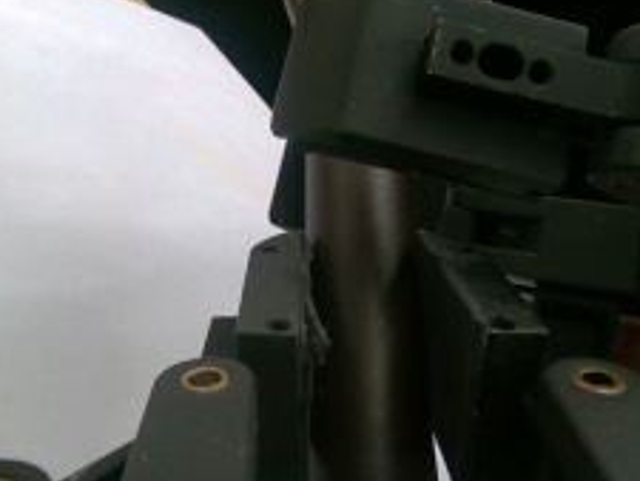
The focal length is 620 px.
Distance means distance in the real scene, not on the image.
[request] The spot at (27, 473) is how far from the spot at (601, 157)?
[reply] about 0.069 m
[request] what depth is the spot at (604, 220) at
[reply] about 0.139 m
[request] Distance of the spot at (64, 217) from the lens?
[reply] about 0.214 m
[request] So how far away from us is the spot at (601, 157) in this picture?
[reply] about 0.069 m
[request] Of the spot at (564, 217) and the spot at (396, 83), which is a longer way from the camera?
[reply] the spot at (564, 217)
